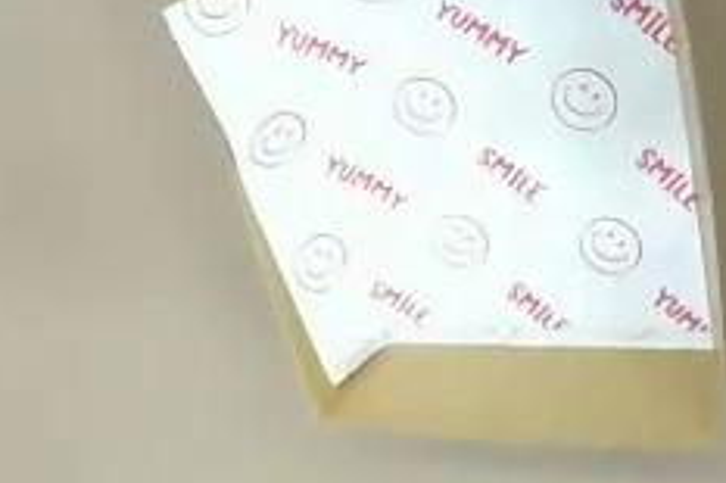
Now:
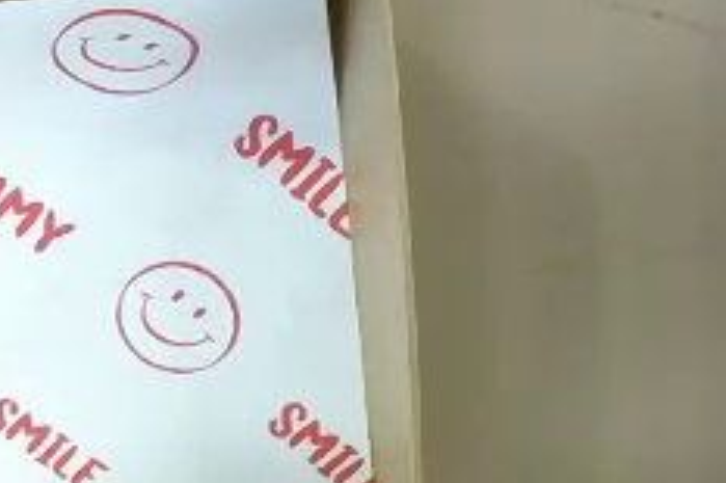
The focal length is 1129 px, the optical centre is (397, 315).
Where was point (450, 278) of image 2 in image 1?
[706, 75]
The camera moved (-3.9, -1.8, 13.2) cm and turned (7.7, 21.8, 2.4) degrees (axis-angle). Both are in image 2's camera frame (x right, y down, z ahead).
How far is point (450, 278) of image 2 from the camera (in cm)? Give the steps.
Same point in image 1: (706, 75)
Lens distortion: too large to triangulate
Depth by eye ≈ 15.7 cm
